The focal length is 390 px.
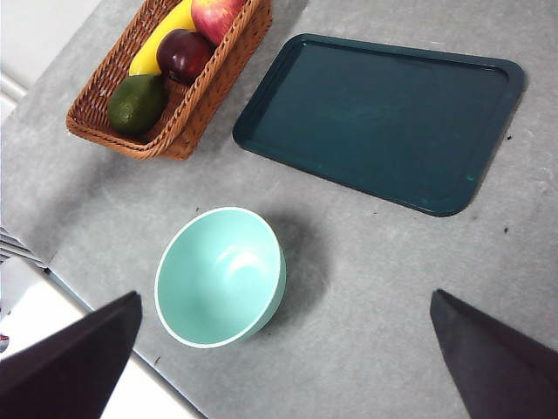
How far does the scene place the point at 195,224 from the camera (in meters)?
0.356

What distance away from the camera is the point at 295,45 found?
1.576 ft

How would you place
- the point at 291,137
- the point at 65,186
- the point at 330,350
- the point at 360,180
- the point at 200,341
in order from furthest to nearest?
1. the point at 65,186
2. the point at 291,137
3. the point at 360,180
4. the point at 330,350
5. the point at 200,341

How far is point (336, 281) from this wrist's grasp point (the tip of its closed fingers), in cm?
22.8

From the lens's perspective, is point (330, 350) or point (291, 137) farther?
point (291, 137)

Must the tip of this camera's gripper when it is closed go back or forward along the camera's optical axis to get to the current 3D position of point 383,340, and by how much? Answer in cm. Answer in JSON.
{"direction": "forward", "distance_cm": 18.7}

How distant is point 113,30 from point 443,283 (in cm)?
66.0

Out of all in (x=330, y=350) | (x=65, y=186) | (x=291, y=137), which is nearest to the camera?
(x=330, y=350)

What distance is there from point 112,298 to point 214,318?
14.6cm

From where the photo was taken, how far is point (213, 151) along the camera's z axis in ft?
1.530

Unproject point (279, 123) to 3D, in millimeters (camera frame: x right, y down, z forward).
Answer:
(-7, -96, 442)

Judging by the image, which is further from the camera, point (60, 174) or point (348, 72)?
point (60, 174)

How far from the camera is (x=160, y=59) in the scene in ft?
1.583

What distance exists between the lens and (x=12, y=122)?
678 mm

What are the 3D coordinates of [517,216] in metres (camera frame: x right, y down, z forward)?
(0.181, 0.007, 0.310)

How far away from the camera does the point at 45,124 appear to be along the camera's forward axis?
63.2cm

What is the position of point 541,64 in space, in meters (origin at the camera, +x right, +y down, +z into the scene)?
(0.230, -0.129, 0.353)

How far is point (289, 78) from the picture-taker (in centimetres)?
46.4

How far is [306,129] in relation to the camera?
0.423 m

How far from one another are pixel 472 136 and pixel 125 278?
38.1 cm

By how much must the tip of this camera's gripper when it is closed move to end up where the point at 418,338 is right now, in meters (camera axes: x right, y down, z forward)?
(0.100, 0.069, 0.178)

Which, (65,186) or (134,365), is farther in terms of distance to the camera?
(65,186)

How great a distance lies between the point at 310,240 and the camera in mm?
371

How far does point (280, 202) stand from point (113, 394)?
24.9 cm

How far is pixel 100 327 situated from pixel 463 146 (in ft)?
1.081

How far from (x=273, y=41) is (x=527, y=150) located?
0.325 m

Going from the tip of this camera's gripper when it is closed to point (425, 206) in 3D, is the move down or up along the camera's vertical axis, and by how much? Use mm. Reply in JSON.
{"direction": "up", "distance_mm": 31}
